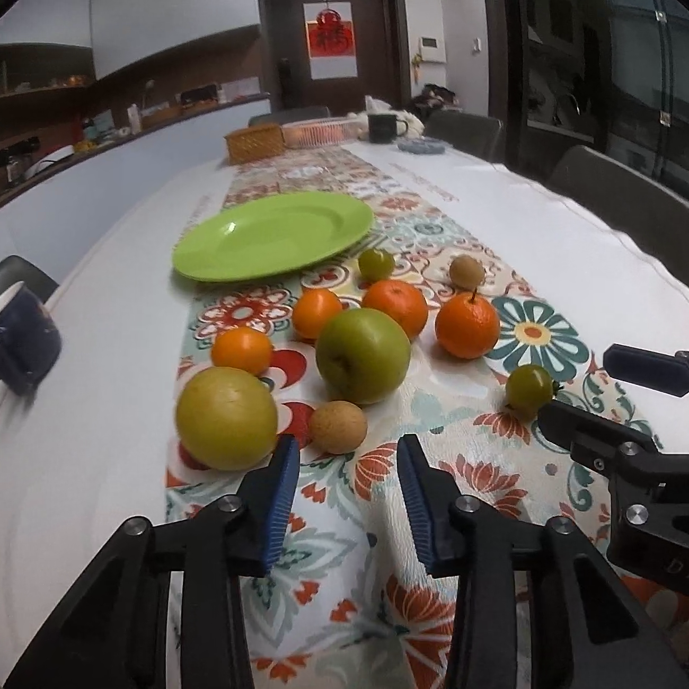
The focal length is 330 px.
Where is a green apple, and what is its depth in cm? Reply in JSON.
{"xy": [363, 355], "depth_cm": 15.1}
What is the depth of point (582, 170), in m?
0.41
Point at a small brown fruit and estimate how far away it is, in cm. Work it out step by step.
Pixel: (338, 427)
Opposite edges: (308, 427), (367, 427)
Size in the image = 367 − 308 = 59 px
Real size ≈ 2.8 cm
Distance from the camera = focal length × real size ÷ size in the image = 330 × 2.8 ÷ 59 = 15.7 cm
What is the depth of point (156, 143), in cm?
136.5
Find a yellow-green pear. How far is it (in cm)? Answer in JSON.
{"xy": [227, 419], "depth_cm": 13.0}
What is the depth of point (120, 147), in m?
1.20
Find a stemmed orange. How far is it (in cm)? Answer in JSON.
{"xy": [468, 325], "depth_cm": 17.6}
